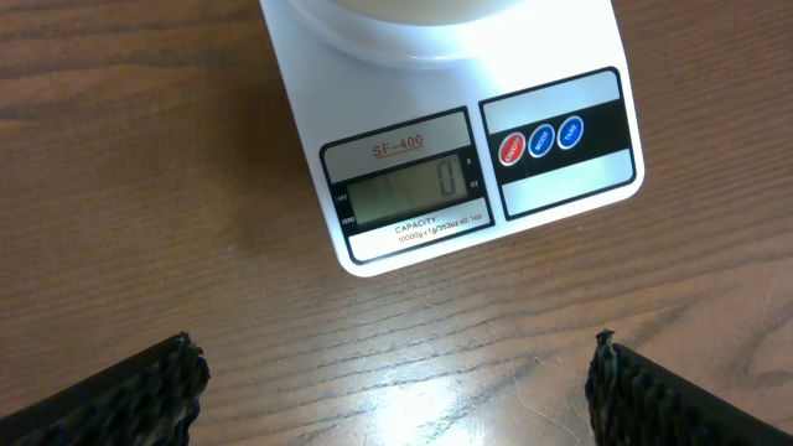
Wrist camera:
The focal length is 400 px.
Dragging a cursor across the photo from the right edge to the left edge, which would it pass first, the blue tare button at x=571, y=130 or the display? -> the blue tare button
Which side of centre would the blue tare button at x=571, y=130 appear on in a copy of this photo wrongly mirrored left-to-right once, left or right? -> left
